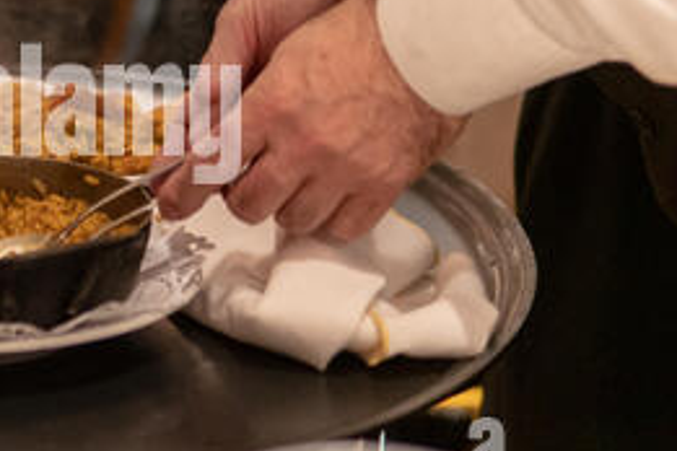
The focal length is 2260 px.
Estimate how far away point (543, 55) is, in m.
1.139
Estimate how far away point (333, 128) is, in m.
1.178
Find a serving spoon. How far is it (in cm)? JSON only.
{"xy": [66, 231], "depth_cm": 119.7}
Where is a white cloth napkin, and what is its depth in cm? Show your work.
Pixel: (341, 291)
Opposite edges: (203, 273), (496, 314)
Size in pixels = sqrt((496 - 203)**2 + (314 - 273)**2) = 296 px
Physical size ~ 15.4 cm
Distance from the camera = focal length * physical size / size in pixels = 2260 * 15.4 / 296 = 117.6 cm
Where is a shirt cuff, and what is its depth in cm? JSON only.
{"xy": [468, 29], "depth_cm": 114.3}
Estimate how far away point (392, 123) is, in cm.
118.4
